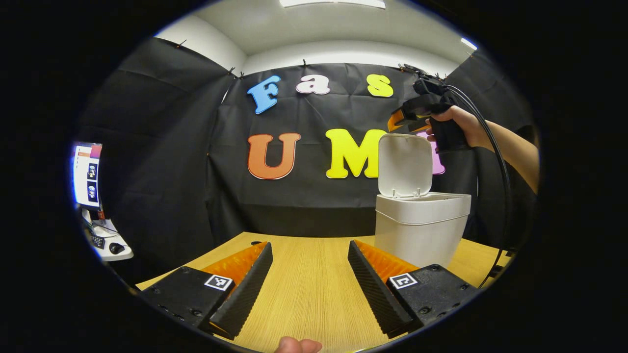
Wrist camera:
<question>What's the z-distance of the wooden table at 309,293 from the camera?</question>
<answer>28.8cm.</answer>
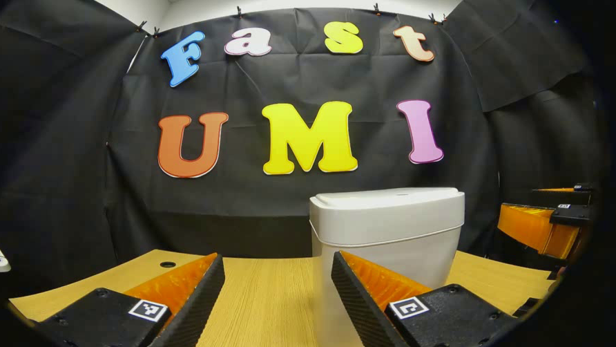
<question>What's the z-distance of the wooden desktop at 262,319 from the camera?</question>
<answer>33.3cm.</answer>
